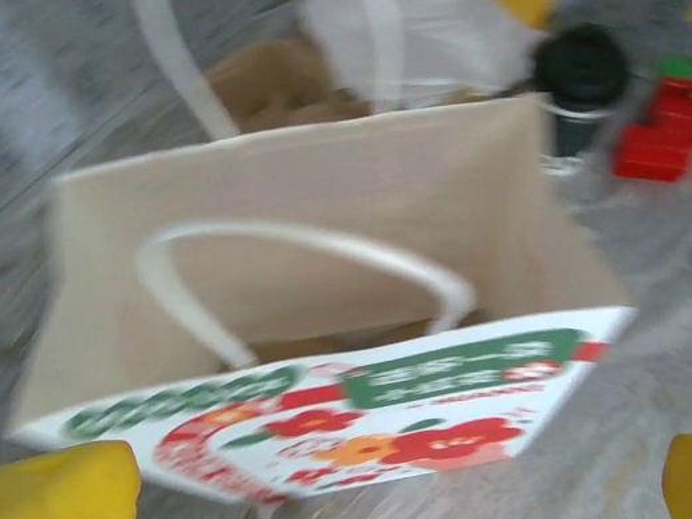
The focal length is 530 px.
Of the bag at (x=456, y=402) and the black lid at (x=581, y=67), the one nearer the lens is the bag.
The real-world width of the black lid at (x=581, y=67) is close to 75 mm.
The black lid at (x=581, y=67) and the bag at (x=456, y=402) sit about 325 mm from each other.
